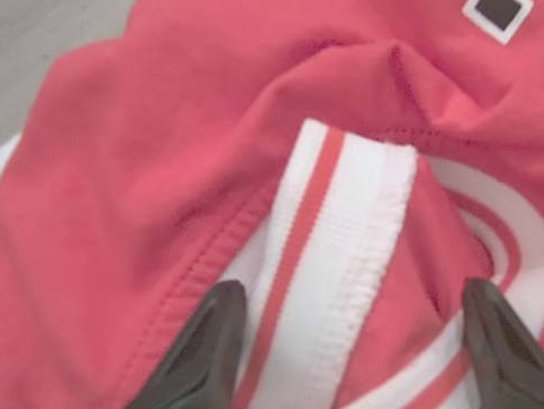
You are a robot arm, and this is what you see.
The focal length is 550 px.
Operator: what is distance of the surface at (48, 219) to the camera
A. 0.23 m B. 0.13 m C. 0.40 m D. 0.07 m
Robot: B. 0.13 m
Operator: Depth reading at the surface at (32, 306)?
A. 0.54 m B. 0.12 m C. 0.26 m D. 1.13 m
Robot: B. 0.12 m
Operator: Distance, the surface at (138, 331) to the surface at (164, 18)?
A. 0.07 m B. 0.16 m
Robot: A. 0.07 m
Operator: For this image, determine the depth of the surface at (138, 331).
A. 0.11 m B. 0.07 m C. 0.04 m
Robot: A. 0.11 m
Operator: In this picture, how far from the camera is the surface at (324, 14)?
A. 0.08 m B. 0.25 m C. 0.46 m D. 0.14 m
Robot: D. 0.14 m
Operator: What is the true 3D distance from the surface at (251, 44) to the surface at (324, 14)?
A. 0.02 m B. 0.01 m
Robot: A. 0.02 m
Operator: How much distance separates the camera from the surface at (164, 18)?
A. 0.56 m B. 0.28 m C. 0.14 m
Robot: C. 0.14 m
